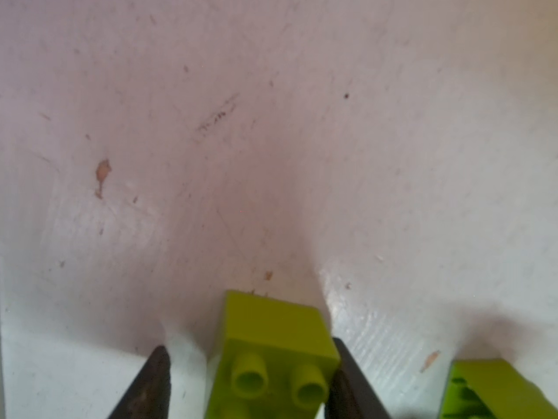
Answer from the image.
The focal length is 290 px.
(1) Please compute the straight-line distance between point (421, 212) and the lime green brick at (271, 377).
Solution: 6 cm
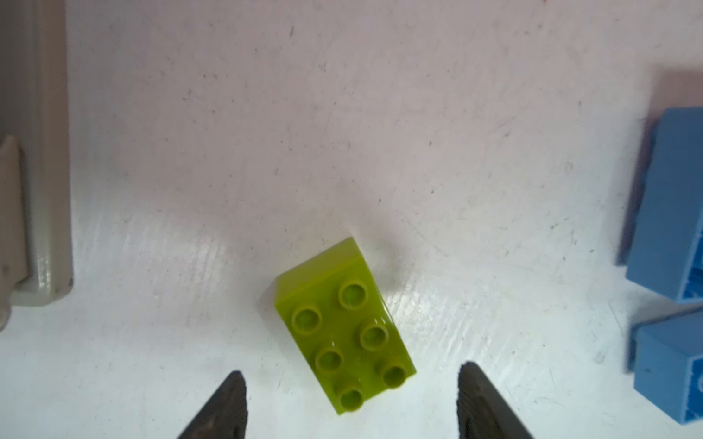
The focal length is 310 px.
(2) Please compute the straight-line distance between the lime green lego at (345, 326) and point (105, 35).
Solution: 11 cm
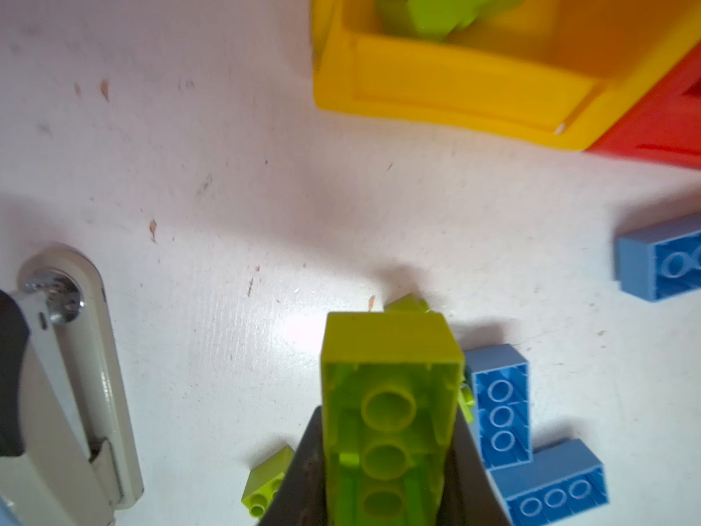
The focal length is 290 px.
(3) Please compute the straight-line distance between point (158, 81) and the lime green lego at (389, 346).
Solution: 16 cm
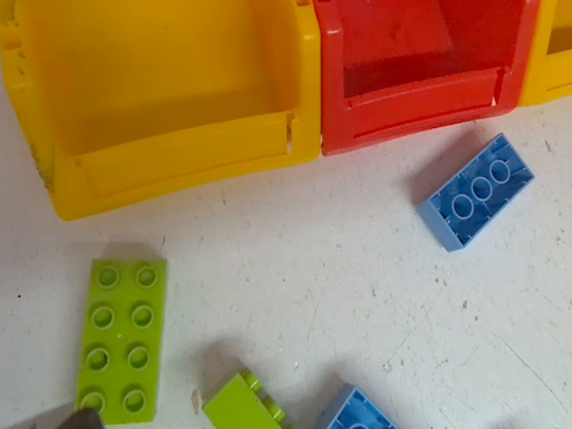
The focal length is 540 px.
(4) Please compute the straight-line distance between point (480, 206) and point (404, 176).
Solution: 5 cm
